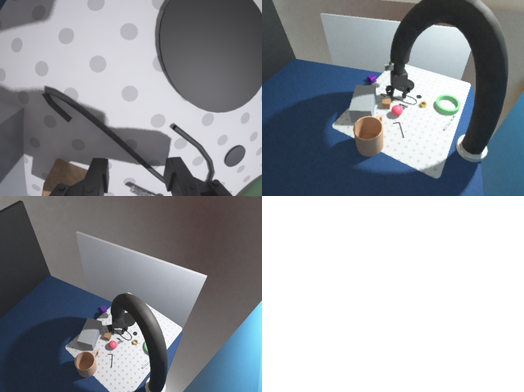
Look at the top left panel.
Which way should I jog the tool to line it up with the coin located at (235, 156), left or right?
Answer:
right
